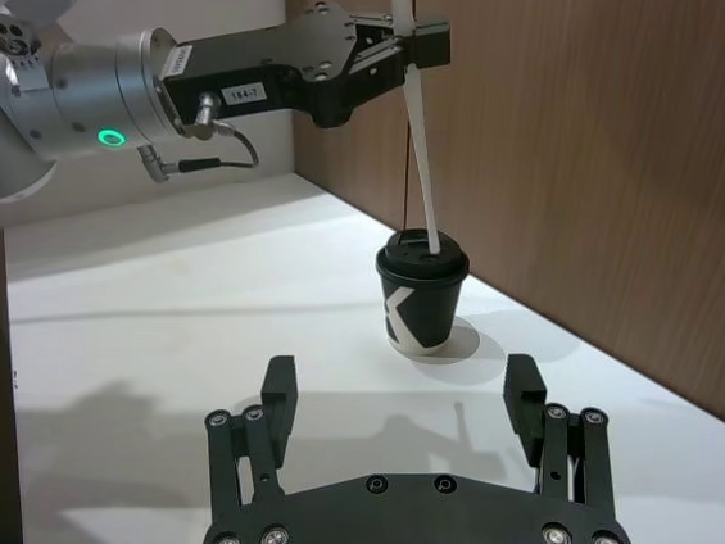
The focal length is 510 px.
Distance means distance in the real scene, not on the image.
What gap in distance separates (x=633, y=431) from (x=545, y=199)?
23.6cm

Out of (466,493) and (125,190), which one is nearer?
(466,493)

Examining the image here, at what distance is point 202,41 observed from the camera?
0.268 meters

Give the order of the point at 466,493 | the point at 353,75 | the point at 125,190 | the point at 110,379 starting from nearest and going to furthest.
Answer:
the point at 466,493 → the point at 353,75 → the point at 110,379 → the point at 125,190

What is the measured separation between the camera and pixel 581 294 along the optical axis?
51.5 cm

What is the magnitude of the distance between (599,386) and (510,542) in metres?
0.411

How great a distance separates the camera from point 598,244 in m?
0.482

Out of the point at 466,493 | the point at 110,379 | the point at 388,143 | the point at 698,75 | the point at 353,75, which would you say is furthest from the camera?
the point at 388,143

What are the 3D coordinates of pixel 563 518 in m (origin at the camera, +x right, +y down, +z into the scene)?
(0.044, 0.054, 0.110)

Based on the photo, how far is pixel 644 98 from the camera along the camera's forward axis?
40.5cm

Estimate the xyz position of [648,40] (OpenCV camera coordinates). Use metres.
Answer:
(0.226, -0.183, 0.388)

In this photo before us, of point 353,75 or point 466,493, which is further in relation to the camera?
point 353,75

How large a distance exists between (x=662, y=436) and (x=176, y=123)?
0.433 meters

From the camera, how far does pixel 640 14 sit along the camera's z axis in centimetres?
38.7

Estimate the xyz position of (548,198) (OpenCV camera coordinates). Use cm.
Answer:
(19.2, -7.6, 51.7)

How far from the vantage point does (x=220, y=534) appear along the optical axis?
0.111 metres

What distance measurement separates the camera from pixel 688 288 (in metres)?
0.419

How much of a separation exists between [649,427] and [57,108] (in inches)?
18.94

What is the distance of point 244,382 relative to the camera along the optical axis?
0.477 m

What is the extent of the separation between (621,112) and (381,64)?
0.287m

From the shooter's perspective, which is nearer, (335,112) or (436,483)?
(436,483)

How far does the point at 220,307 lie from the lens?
0.586 m

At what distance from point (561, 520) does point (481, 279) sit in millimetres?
542
